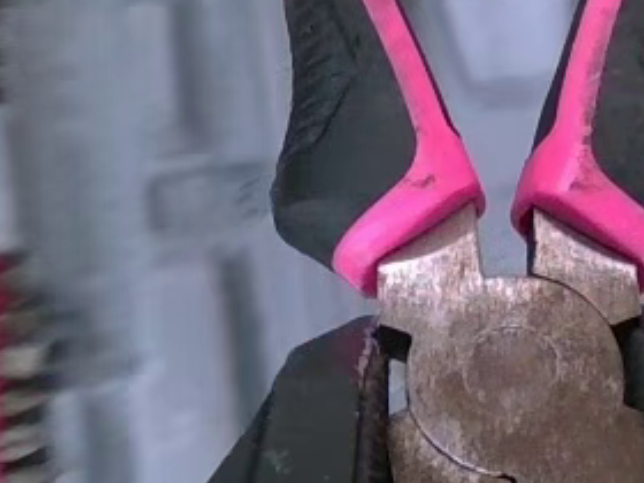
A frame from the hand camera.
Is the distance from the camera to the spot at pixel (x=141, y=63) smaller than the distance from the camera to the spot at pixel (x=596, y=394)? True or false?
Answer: False.
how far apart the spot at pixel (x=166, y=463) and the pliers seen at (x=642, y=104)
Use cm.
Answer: 11.8
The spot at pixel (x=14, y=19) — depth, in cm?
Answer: 19.8
